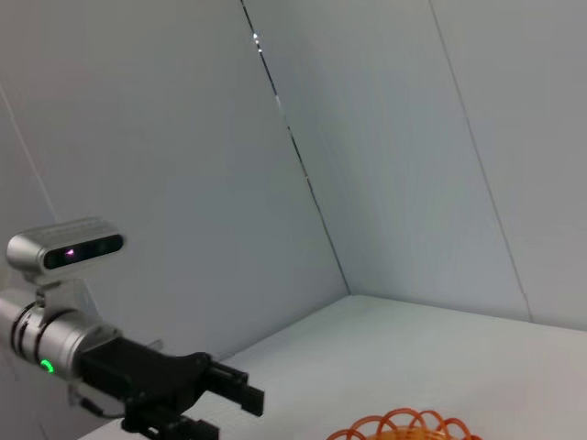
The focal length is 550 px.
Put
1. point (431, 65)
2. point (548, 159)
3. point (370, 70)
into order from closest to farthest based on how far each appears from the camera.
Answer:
point (548, 159), point (431, 65), point (370, 70)

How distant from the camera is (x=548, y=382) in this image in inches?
19.97

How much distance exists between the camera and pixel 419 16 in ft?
2.036

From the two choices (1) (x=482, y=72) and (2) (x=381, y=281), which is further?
(2) (x=381, y=281)

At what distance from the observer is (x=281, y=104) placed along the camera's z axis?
965 millimetres

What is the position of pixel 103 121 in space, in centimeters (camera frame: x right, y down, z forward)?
(-29.4, -15.0, 84.1)

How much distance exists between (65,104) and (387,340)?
1.871 ft

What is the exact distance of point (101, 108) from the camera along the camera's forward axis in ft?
2.758

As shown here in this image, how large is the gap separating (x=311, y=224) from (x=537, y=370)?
0.510 metres

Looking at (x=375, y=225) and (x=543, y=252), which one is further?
(x=375, y=225)

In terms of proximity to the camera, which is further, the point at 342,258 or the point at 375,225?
the point at 342,258

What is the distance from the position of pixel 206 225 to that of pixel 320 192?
206 mm

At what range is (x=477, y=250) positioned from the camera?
0.675 meters

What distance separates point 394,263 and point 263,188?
0.849ft

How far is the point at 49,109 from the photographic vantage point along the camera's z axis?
810 mm

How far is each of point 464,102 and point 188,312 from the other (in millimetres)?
525

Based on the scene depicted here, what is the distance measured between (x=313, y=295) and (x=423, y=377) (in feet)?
1.283

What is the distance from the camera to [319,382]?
68.6cm

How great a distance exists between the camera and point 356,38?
0.728 m

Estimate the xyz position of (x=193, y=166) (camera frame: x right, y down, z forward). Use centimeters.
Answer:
(-16.9, -8.9, 89.6)

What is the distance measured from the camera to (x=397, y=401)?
1.880 ft

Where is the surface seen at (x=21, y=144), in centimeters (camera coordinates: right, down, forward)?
(-39.3, -10.9, 79.6)

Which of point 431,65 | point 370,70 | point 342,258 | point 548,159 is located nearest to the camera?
point 548,159
